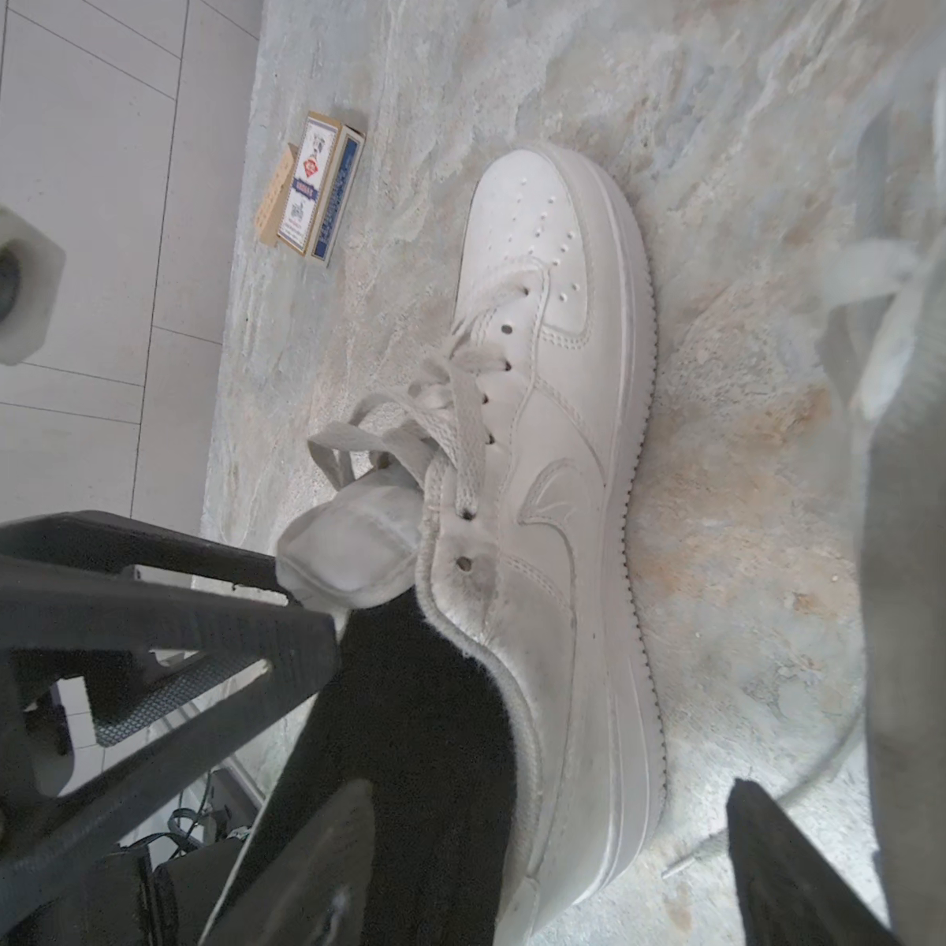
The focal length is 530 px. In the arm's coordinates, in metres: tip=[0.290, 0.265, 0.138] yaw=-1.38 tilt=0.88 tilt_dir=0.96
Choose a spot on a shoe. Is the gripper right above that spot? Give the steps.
Shoe: pixel (516, 441)
Where the gripper would land: (775, 691)
Error right in the picture ≈ -0.060 m
Error up in the picture ≈ 0.080 m
Picture right, in the arm's axes = (cos(yaw), sin(yaw)) = (cos(-1.38), sin(-1.38)) = (0.190, -0.982)
Picture up, in the arm's axes = (-sin(yaw), cos(yaw)) = (0.982, 0.190)
Move = error right · picture right + error up · picture up = -0.060 · (0.190, -0.982) + 0.080 · (0.982, 0.190) = (0.067, 0.074) m
New position = tip + move = (0.290, 0.265) + (0.067, 0.074) = (0.357, 0.339) m
Distance to move = √(0.067² + 0.074²) = 0.100 m
Lined up (within 0.02 m)? 0.100 ≥ 0.02, so no
